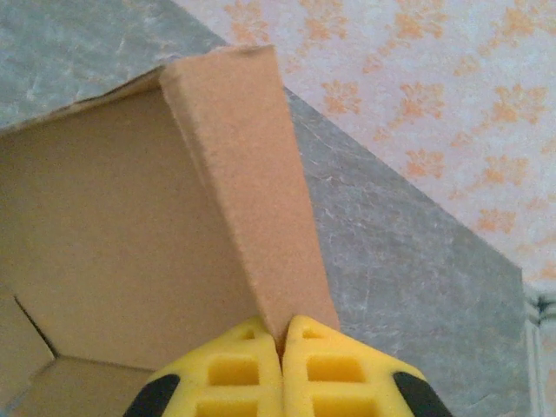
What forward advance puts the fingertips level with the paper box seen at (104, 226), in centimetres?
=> 5.9 centimetres.
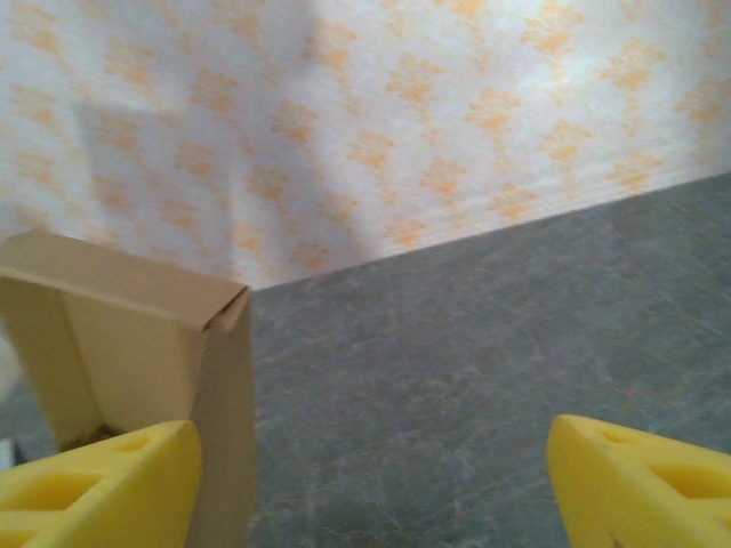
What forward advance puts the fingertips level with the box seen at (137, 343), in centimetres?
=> 17.2 centimetres.
